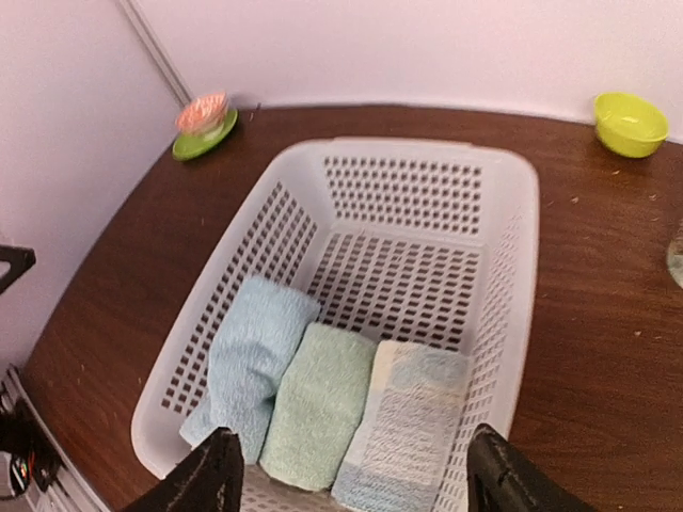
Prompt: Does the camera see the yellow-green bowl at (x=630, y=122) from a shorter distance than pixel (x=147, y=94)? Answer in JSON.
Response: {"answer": true}

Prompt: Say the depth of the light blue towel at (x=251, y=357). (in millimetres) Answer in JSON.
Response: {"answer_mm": 279}

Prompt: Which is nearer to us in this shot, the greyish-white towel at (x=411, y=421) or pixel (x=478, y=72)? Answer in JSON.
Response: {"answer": "greyish-white towel at (x=411, y=421)"}

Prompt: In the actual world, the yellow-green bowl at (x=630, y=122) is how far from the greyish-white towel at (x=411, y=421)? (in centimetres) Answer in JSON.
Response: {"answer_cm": 48.7}

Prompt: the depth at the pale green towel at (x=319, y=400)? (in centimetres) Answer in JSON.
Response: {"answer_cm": 27.0}

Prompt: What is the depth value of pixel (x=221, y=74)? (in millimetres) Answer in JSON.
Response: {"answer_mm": 668}

